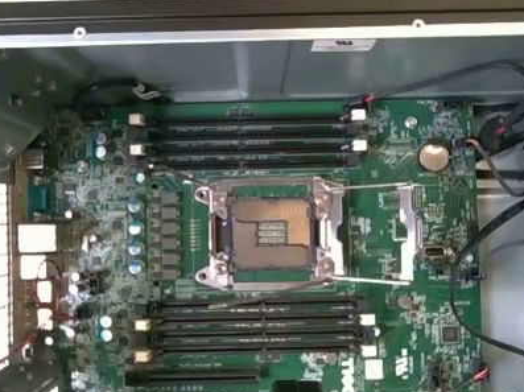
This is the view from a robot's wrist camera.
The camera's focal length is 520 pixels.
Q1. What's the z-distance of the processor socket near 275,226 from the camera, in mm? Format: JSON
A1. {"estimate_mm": 357}

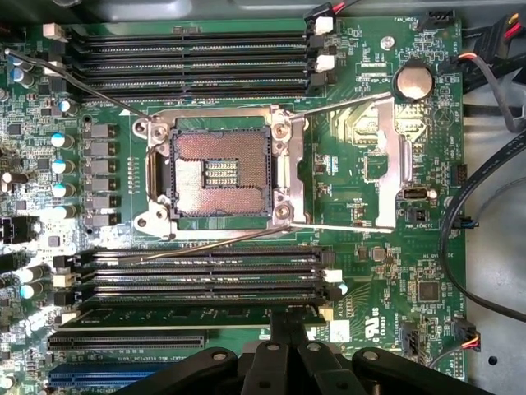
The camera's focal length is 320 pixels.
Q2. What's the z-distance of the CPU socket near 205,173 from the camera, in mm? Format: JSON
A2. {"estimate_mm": 190}

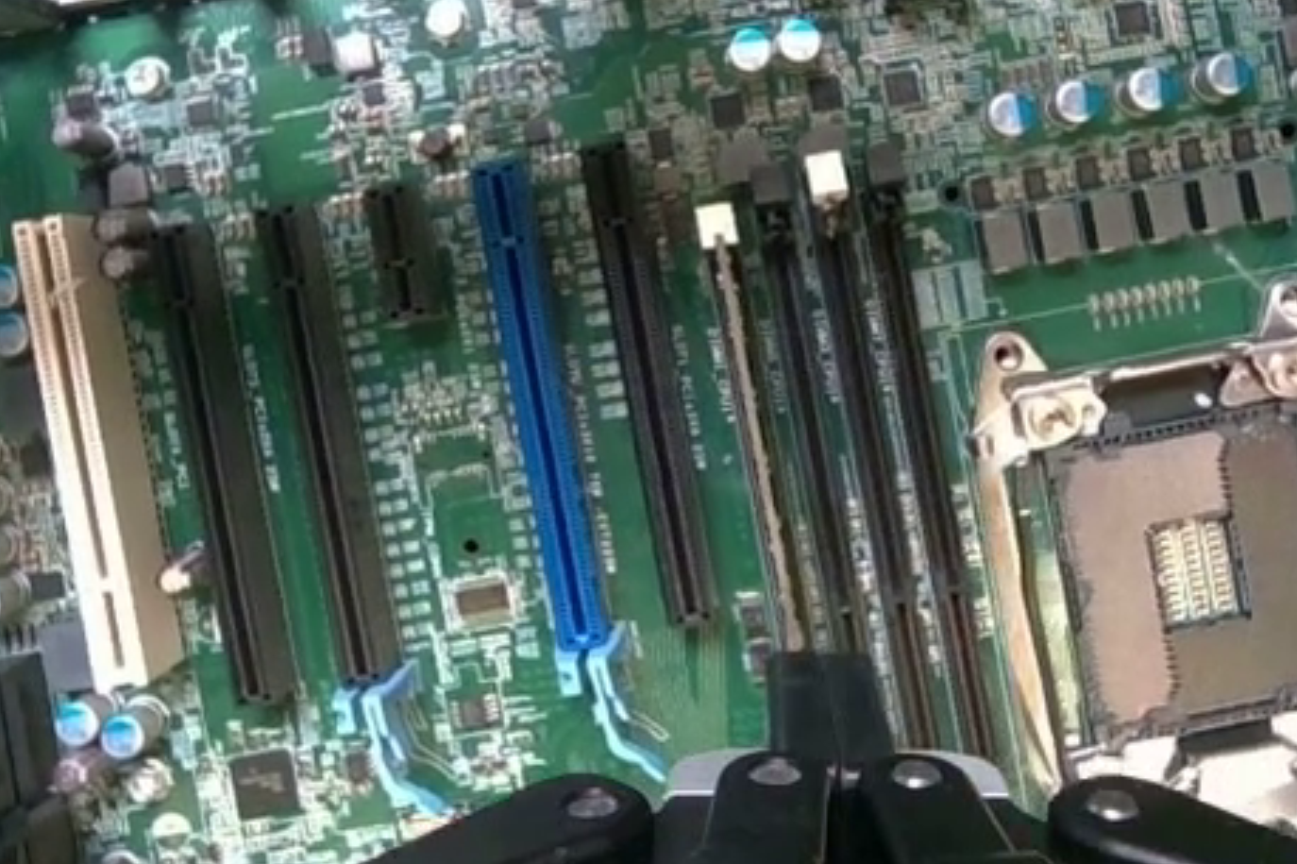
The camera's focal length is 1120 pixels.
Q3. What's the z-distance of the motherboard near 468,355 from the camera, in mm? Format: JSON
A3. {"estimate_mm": 214}

